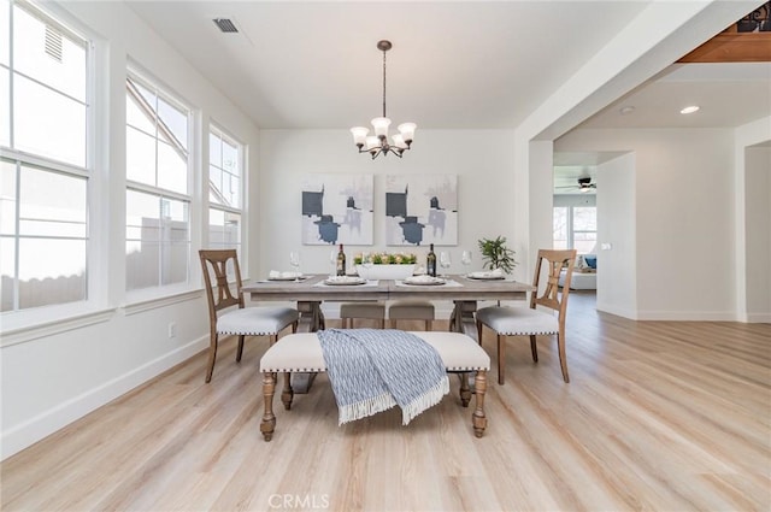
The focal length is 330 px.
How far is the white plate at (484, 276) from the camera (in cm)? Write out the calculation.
Opposite edges: (467, 275), (505, 275)
True size ≈ 31.4 cm
Size in the image = 505 − 467 = 38 px
Distance = focal length × true size ÷ size in the image = 330 × 31.4 ÷ 38 = 272.7 cm
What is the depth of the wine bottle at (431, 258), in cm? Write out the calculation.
Opposite edges: (431, 243), (431, 276)
True size ≈ 28.3 cm
Size in the image = 276 − 243 = 33 px
Distance = focal length × true size ÷ size in the image = 330 × 28.3 ÷ 33 = 283.0 cm
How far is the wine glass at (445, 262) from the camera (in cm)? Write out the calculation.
Opposite edges: (443, 251), (446, 271)
True size ≈ 17.2 cm
Size in the image = √((446 − 443)² + (271 − 251)²) = 20 px
Distance = focal length × true size ÷ size in the image = 330 × 17.2 ÷ 20 = 283.8 cm
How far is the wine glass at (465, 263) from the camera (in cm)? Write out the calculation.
Opposite edges: (467, 250), (465, 273)
True size ≈ 19.3 cm
Size in the image = √((467 − 465)² + (273 − 250)²) = 23 px
Distance = focal length × true size ÷ size in the image = 330 × 19.3 ÷ 23 = 276.9 cm
